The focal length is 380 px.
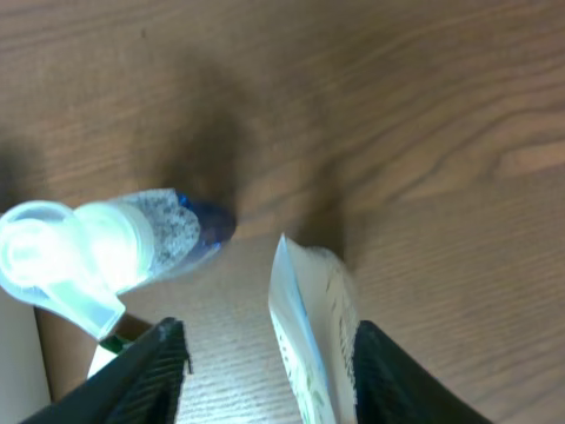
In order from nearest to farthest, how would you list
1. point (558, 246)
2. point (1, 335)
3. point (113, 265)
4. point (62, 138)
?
point (113, 265)
point (1, 335)
point (558, 246)
point (62, 138)

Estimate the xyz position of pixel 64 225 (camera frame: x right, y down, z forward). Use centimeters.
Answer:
(-7.7, 0.5, 13.1)

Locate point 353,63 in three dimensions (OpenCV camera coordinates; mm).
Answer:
(53, -113, 290)

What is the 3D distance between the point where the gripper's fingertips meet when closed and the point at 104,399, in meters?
0.04

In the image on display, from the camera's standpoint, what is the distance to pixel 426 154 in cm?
28.4

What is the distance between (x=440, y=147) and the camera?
0.929 ft

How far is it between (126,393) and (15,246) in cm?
9.5

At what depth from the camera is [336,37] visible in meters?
0.29

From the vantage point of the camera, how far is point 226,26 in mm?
297

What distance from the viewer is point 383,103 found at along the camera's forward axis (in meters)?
0.29

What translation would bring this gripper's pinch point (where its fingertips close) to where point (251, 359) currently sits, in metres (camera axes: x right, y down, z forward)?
(-0.019, 0.076, 0.189)

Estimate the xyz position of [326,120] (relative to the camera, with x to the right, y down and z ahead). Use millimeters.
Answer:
(33, -69, 289)

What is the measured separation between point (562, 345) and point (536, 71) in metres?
0.20

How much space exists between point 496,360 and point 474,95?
0.19m

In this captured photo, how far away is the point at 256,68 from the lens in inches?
11.58

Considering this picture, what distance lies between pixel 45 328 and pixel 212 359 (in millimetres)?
138

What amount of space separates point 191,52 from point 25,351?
26.0cm

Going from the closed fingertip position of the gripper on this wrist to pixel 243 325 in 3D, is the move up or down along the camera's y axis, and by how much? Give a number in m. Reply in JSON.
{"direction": "down", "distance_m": 0.051}

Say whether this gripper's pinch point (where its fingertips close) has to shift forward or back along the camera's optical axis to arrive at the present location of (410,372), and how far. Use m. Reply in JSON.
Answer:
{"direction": "back", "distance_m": 0.027}

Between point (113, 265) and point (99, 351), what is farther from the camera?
point (99, 351)

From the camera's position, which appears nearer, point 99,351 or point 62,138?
point 99,351

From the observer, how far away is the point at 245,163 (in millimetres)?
291

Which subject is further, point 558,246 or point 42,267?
point 558,246

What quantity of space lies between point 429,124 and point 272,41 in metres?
0.13

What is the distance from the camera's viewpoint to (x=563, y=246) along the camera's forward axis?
0.902ft

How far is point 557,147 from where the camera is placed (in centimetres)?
27.8

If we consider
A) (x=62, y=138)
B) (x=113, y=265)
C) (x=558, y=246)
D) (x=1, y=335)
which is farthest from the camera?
(x=62, y=138)
